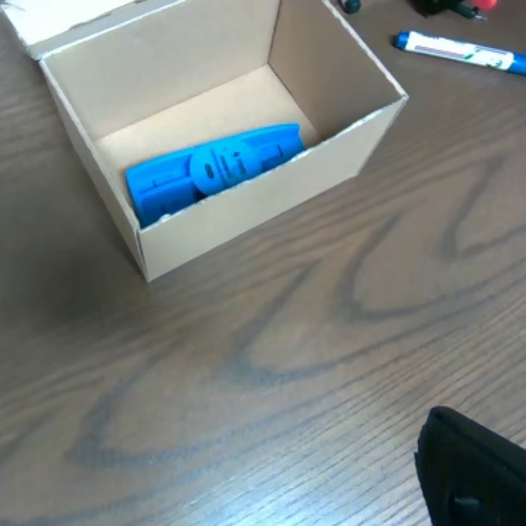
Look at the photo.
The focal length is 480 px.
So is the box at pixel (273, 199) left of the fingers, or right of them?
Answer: right
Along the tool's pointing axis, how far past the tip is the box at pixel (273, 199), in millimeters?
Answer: 248
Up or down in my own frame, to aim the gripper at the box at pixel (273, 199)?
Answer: down
